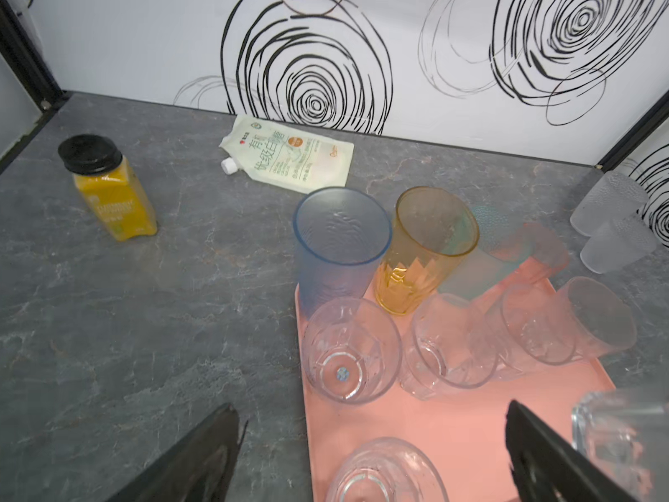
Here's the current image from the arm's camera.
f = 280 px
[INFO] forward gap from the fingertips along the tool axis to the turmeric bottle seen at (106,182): 21.8 centimetres.
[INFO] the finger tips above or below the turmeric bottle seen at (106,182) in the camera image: Below.
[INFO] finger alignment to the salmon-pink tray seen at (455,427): Right 9.0 centimetres, down 20.1 centimetres.
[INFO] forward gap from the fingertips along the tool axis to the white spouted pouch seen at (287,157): 41.7 centimetres.
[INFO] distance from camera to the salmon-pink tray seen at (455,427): 30.0 centimetres.
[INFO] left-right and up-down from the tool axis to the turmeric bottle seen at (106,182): Left 25.8 centimetres, up 2.4 centimetres.
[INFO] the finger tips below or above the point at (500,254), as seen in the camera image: Below.
